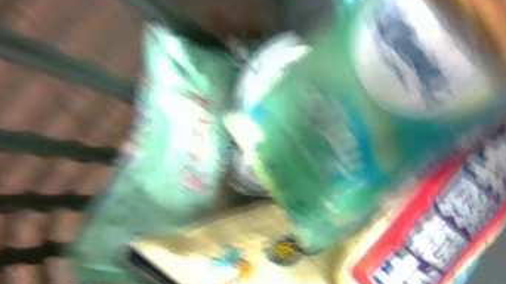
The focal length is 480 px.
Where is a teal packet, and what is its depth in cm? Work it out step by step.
Location: (163, 193)
Opposite edges: (123, 155), (224, 190)
Apparent span = √((224 - 123)² + (190 - 155)²) = 107 px
Physical span ≈ 4.8 cm
Depth = focal length × physical span / apparent span = 480 × 4.8 / 107 = 21.5 cm
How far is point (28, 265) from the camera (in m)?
0.224
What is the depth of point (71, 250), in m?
0.201
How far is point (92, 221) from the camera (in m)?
0.201
